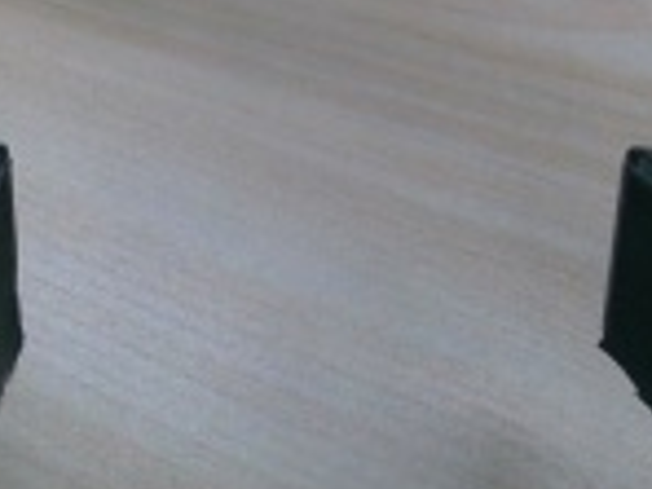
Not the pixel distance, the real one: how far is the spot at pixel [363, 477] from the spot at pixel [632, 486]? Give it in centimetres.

3.5 cm

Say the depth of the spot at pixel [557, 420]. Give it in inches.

5.5 in

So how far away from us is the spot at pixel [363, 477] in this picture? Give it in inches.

5.3 in

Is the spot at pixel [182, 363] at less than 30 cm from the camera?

yes

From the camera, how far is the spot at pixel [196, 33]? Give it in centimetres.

16.9 cm

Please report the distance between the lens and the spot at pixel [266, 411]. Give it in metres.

0.139 m

